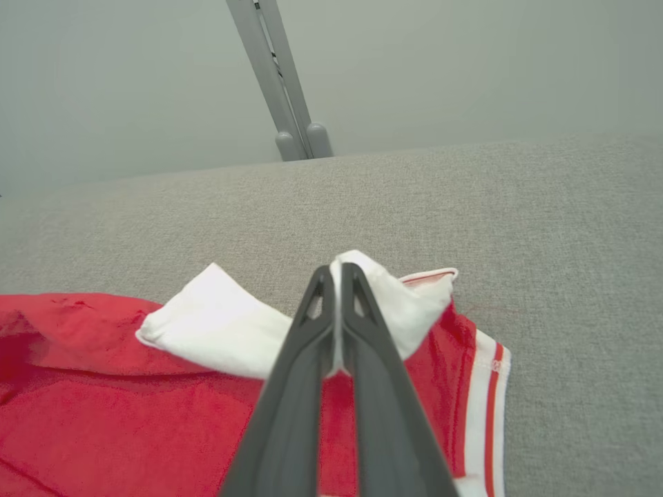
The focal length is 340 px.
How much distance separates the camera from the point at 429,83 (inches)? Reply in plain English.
Along the camera's viewing axis, the point at 429,83 is 22.3 in out.

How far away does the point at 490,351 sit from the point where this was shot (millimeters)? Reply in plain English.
The range from the camera to the point at 490,351 is 186 mm.

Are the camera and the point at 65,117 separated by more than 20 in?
yes

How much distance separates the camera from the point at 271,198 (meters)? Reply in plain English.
The camera is separated from the point at 271,198 by 0.328 m.

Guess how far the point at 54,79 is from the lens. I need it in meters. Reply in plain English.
Looking through the camera, the point at 54,79 is about 0.652 m away.

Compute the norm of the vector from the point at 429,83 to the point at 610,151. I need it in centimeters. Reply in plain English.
Measured in 3D, the distance from the point at 429,83 to the point at 610,151 is 34.7 cm.

